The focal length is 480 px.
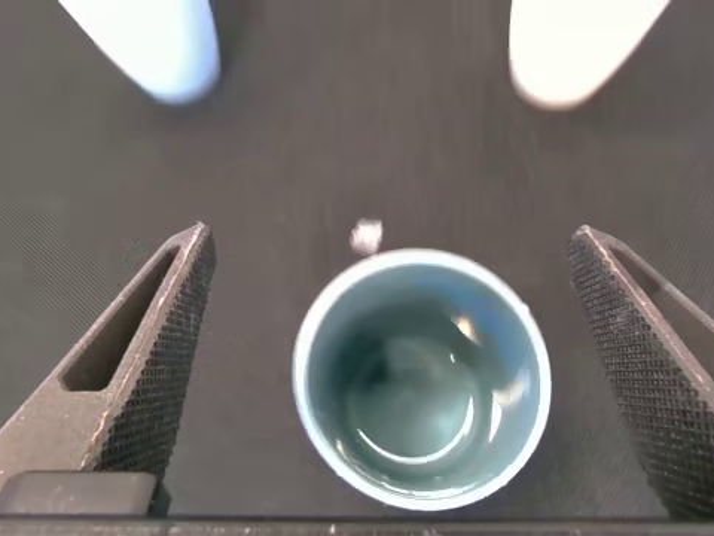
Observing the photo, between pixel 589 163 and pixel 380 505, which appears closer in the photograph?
pixel 380 505

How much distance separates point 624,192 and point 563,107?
0.204ft

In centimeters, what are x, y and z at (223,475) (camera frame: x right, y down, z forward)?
(-6.1, 9.5, 21.9)

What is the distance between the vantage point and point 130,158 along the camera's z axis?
0.297 m

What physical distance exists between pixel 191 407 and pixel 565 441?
0.570 ft

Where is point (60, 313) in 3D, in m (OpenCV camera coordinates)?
(-0.164, 0.025, 0.261)

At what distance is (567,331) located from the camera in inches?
8.98

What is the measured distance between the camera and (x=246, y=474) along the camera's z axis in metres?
0.218

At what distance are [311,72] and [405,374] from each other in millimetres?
201

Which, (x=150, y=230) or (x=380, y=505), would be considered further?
(x=150, y=230)

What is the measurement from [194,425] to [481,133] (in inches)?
8.66

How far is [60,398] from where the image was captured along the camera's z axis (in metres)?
0.074

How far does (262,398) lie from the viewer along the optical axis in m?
0.231

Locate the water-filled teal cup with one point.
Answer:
(421, 372)

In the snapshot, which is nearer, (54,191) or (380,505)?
(380,505)

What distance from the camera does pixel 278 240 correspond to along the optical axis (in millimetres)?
263

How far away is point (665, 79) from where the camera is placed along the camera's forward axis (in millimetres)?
283

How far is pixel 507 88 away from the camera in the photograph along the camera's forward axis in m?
0.288
